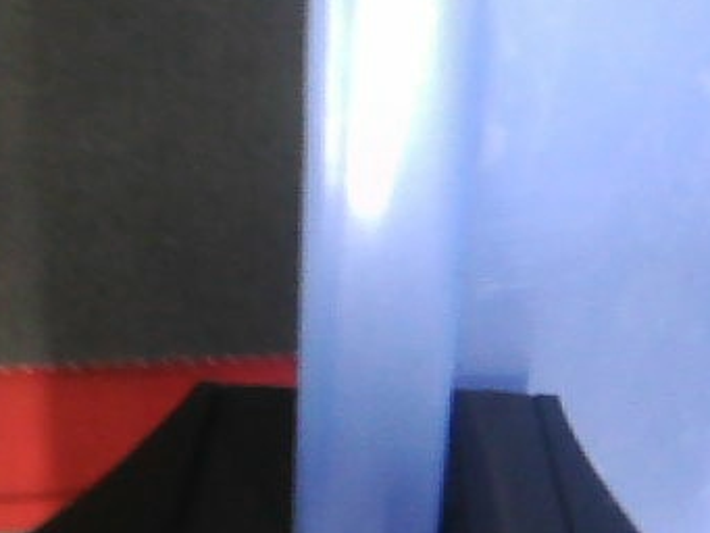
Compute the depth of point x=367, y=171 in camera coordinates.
About 9.1 centimetres from the camera.
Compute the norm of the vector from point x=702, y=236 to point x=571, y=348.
approx 2.3 centimetres
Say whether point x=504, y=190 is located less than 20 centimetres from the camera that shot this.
Yep.
